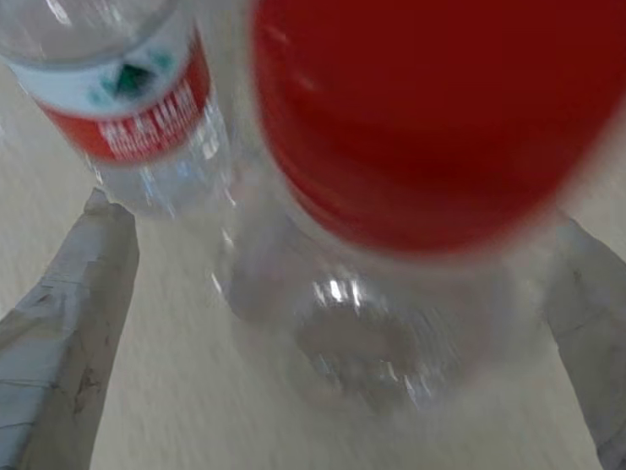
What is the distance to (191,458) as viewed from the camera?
0.698 feet

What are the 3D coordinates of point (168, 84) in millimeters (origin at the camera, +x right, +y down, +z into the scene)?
(-50, -51, 187)

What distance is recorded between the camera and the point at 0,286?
0.237 meters

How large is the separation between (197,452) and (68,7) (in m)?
0.166

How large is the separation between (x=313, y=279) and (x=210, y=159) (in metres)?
0.070

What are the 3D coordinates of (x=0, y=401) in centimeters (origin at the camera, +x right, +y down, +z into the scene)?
(-4.3, 2.3, 7.1)

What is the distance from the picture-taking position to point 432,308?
0.235 m

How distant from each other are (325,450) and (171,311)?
0.088 meters

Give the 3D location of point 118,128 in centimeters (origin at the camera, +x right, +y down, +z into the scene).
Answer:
(-6.8, -3.7, 19.0)

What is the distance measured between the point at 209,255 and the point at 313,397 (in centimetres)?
7.7

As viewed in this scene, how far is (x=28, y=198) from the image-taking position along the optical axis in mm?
251

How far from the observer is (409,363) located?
0.749ft

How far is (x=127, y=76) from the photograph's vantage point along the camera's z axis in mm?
173

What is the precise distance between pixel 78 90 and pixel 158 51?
28mm

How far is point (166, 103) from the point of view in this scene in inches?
7.60

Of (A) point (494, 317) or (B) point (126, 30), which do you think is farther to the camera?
(A) point (494, 317)

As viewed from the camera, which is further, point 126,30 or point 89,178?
point 89,178

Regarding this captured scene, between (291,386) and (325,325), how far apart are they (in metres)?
0.030

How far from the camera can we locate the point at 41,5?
15.7 centimetres

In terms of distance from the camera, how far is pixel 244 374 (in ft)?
0.738
